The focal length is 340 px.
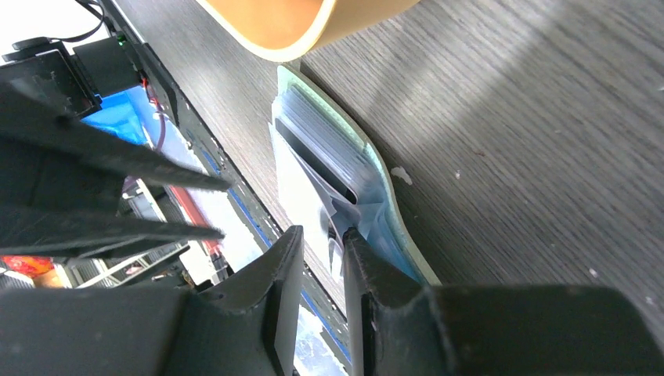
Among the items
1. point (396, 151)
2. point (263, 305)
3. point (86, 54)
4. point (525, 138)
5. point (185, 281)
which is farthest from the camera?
point (185, 281)

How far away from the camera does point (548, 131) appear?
8.1 centimetres

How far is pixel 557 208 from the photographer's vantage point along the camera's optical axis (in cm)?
8.9

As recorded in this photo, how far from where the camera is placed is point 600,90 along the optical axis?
6.9 centimetres

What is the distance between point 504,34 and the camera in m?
0.078

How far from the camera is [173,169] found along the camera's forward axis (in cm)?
17.7

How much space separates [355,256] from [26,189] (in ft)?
0.526

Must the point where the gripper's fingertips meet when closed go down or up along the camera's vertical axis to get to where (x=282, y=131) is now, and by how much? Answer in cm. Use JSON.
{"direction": "up", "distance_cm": 4.5}

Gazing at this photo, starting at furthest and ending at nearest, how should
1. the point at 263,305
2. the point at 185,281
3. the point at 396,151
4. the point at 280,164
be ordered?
the point at 185,281, the point at 280,164, the point at 396,151, the point at 263,305

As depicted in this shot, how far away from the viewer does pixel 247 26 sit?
8.8 centimetres

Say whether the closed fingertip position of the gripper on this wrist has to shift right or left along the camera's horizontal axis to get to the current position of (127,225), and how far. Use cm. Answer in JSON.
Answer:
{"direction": "left", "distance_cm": 9.4}

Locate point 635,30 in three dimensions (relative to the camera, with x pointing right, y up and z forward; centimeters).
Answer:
(5.5, 2.9, 6.1)

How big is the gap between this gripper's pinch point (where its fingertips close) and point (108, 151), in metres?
0.109

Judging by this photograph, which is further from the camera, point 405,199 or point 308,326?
point 308,326

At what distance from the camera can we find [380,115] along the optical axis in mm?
127

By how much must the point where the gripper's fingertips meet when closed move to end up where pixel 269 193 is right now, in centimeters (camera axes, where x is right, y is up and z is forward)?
(-4.7, 1.7, 14.0)

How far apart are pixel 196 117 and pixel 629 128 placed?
14.51 inches

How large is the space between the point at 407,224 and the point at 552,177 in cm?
6.9

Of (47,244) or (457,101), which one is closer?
(457,101)

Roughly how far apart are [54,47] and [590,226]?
0.499m

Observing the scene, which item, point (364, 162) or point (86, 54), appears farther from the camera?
point (86, 54)

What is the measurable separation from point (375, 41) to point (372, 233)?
7.3 cm

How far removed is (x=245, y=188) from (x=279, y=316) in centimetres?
28.2

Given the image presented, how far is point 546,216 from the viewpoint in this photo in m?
0.093

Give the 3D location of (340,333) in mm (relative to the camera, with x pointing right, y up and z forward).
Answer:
(12, -136, 326)

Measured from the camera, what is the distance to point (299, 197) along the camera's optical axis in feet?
0.548

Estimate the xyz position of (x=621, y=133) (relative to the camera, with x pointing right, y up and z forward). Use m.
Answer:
(0.061, 0.012, 0.069)
